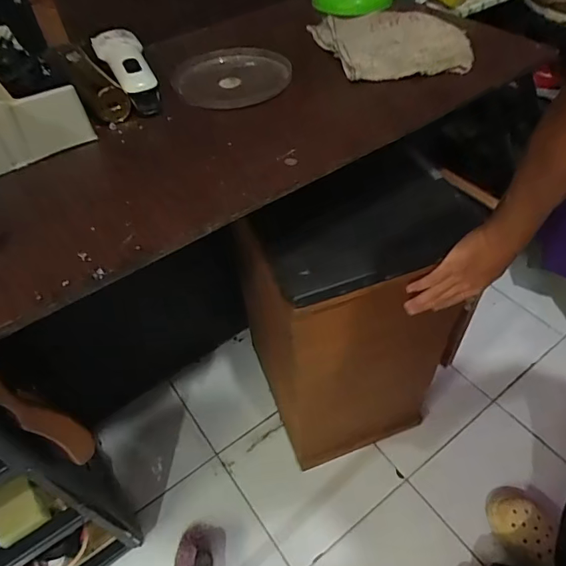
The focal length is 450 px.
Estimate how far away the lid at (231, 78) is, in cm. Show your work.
Edges: (171, 85), (292, 70)
Real size ≈ 14.1 cm
Size in the image = sqrt((292 - 171)^2 + (85 - 70)^2) = 122 px
Distance = focal length * real size / size in the image = 450 * 14.1 / 122 = 52.0 cm
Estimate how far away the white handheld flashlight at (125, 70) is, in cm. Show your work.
Edges: (102, 32), (160, 110)
Real size ≈ 11.0 cm
Size in the image = sqrt((160 - 102)^2 + (110 - 32)^2) = 97 px
Distance = focal length * real size / size in the image = 450 * 11.0 / 97 = 51.0 cm
